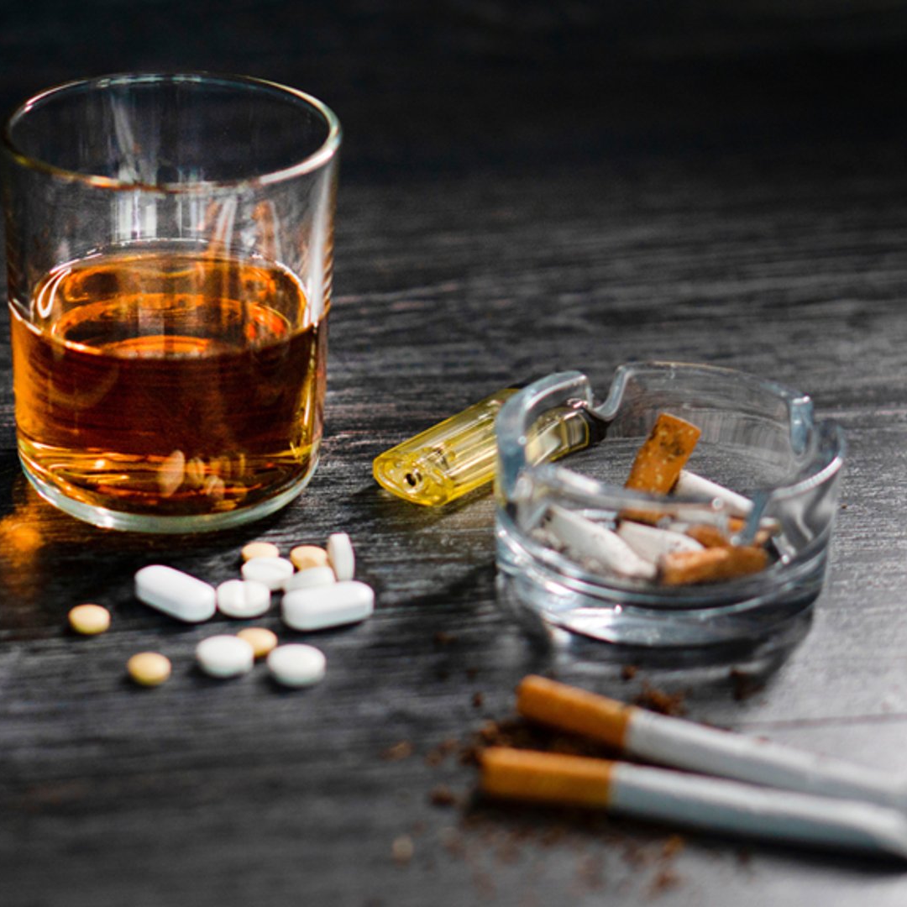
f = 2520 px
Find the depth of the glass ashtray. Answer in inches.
21 in
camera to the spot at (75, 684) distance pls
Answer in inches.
21 in
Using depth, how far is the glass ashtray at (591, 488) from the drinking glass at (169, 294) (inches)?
4 in
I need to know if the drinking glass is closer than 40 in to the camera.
yes
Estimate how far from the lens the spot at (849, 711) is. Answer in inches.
21 in
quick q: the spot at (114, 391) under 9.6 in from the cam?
no
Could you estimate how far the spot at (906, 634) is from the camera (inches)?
22 in
